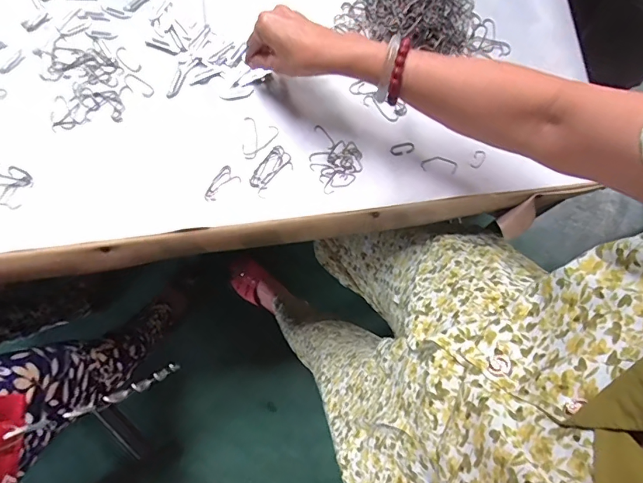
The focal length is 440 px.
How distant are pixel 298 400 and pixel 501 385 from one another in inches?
36.84

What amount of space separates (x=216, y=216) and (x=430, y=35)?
33.1 cm

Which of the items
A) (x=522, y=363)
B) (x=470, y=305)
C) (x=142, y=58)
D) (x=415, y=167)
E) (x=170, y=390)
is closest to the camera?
(x=522, y=363)

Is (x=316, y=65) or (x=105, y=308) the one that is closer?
(x=316, y=65)

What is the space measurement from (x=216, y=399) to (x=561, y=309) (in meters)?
1.049

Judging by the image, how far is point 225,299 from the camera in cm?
124.3

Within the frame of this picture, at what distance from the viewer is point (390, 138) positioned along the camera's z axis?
51.5 cm

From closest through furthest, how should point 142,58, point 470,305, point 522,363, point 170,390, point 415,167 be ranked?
point 522,363
point 470,305
point 415,167
point 142,58
point 170,390

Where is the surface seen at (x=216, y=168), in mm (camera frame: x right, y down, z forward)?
(-120, -85, 525)

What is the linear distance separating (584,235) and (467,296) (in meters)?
0.979

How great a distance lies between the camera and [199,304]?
1231mm

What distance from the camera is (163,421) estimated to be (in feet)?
3.825

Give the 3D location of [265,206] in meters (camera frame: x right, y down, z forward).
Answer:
(-0.064, -0.041, 0.517)

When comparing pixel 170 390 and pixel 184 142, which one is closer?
pixel 184 142

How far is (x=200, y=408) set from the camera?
118.5 cm

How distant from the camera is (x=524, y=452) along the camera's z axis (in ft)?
0.874

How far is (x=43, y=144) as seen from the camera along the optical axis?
552mm

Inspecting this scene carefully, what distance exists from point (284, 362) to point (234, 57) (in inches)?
33.58

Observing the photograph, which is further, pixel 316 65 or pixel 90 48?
pixel 90 48

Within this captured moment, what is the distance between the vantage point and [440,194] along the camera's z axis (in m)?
0.501

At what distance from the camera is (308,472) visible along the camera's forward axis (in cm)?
116.8

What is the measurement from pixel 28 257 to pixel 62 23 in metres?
0.302

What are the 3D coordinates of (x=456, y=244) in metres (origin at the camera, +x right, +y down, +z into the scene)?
(0.167, 0.004, 0.530)
